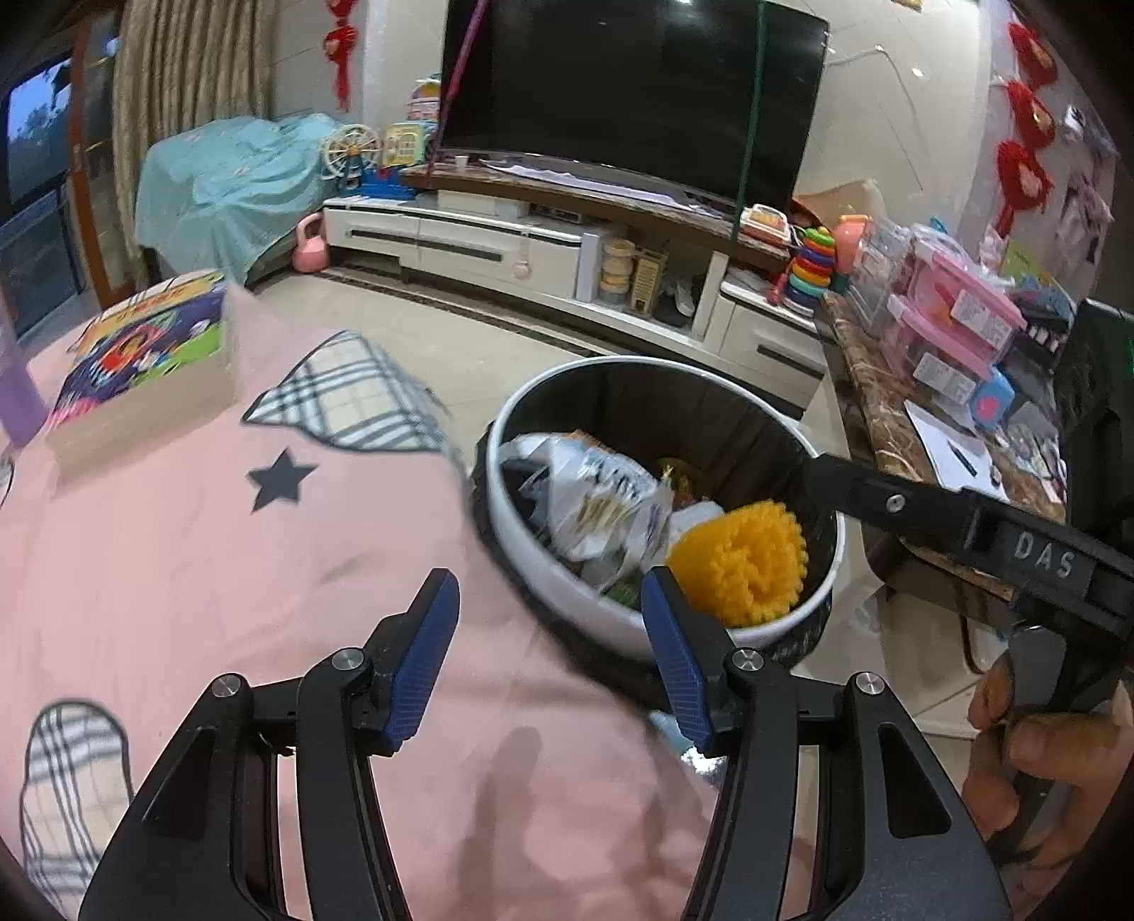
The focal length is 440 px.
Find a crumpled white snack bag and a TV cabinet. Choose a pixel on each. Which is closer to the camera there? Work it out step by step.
Crumpled white snack bag: pixel (596, 496), depth ≈ 15.9 cm
TV cabinet: pixel (539, 241), depth ≈ 116.2 cm
Compare the depths: 15.9 < 116.2
Closer to the camera: crumpled white snack bag
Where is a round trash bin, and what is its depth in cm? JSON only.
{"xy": [539, 560], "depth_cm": 16.9}
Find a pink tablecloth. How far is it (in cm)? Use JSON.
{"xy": [178, 567], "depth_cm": 16.8}
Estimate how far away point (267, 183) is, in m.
1.193
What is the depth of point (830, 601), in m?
0.186
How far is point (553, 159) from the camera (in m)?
1.153
